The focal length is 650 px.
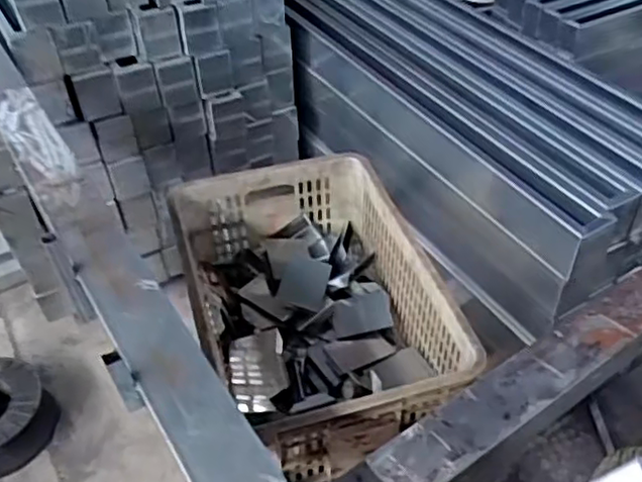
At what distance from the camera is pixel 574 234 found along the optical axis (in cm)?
98.7

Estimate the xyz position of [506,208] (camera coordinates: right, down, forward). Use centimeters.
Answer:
(32.4, -5.6, 113.0)

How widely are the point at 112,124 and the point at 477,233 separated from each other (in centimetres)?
80.0

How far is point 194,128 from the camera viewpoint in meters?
1.533

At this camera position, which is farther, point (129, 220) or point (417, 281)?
point (129, 220)

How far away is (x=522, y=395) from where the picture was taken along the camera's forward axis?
0.789m

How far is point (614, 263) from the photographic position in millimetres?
1151

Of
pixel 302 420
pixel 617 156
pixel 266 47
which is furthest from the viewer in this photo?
pixel 266 47

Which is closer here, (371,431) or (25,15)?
(371,431)

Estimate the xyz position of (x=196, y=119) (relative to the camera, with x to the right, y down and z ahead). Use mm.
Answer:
(-274, -266, 1507)

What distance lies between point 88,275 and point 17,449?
791 millimetres

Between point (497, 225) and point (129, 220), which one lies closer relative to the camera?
point (497, 225)

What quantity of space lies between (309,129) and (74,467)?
0.962 metres

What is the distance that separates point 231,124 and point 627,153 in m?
0.846

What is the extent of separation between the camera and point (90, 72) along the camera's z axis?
1358 millimetres

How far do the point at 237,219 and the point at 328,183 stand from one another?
0.176m

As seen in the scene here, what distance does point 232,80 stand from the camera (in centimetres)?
148.8

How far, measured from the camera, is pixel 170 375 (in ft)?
2.328

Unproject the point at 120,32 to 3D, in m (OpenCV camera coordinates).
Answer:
(-0.388, -0.402, 1.347)

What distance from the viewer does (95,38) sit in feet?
4.380

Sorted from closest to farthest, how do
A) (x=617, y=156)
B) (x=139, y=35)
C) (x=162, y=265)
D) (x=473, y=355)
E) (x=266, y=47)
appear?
1. (x=473, y=355)
2. (x=617, y=156)
3. (x=139, y=35)
4. (x=266, y=47)
5. (x=162, y=265)

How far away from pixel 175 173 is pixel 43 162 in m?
0.588

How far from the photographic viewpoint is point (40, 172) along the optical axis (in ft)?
3.246
